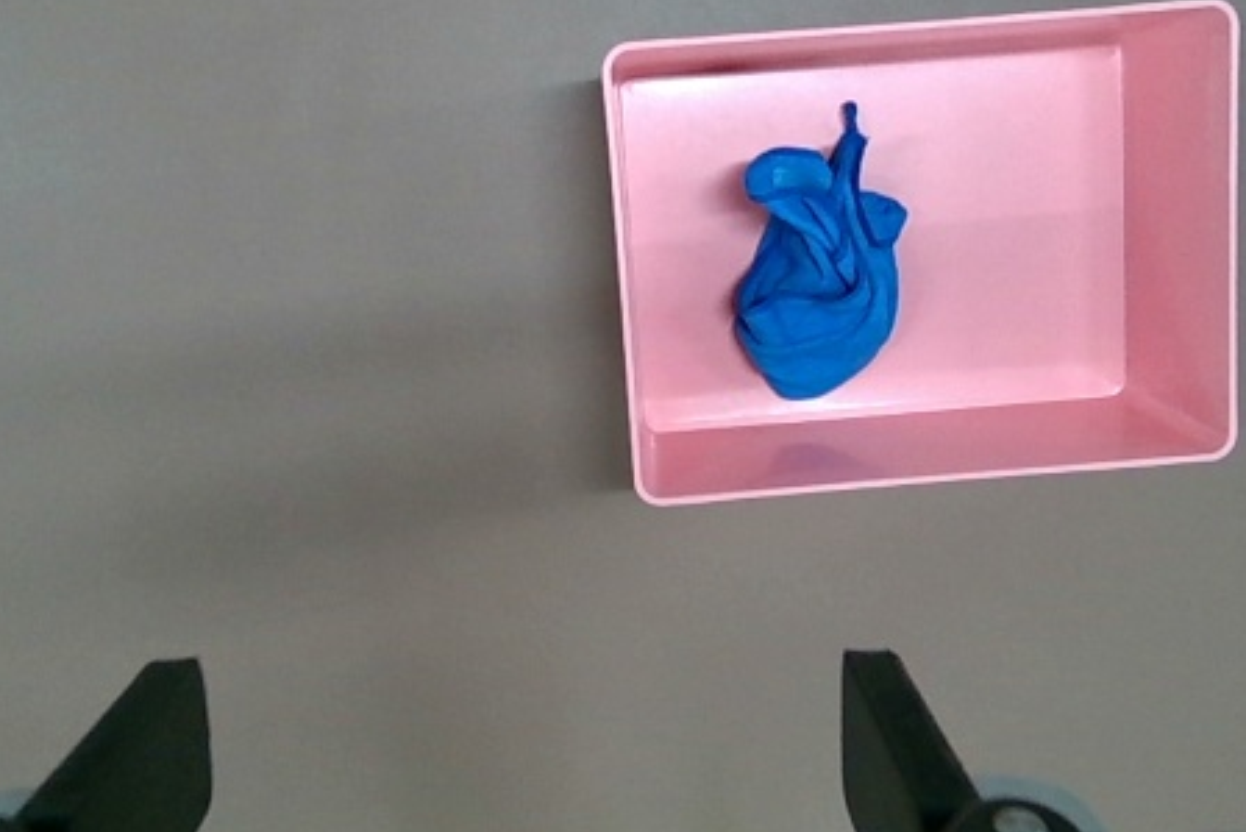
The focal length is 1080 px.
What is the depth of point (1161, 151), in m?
0.610
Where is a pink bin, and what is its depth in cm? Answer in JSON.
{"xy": [1202, 226], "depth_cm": 58.0}
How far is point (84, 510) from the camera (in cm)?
67.4
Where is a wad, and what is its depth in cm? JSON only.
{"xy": [819, 282], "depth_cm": 60.4}
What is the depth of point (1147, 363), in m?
0.643
